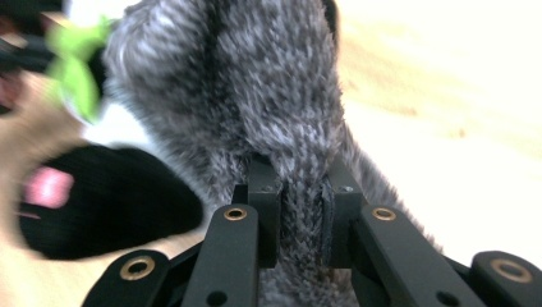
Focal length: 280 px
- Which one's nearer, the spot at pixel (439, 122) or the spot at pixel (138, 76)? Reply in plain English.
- Depth-wise, of the spot at pixel (439, 122) and the spot at pixel (138, 76), the nearer is the spot at pixel (138, 76).
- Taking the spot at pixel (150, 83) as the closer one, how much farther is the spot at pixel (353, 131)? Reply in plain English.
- The front-to-back separation from the spot at pixel (150, 83) back to the spot at pixel (353, 131) is 120 millimetres.
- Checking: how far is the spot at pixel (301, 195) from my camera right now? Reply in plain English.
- Seen from the camera, the spot at pixel (301, 195) lies at a depth of 84 millimetres.
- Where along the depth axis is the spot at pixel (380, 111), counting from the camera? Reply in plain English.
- Looking through the camera, the spot at pixel (380, 111) is about 202 millimetres away.
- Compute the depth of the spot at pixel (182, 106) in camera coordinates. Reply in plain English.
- From the lens, the spot at pixel (182, 106) is about 90 millimetres away.
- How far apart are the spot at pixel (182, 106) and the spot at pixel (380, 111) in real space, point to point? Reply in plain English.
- In the real scene, the spot at pixel (182, 106) and the spot at pixel (380, 111) are separated by 157 millimetres, point to point.
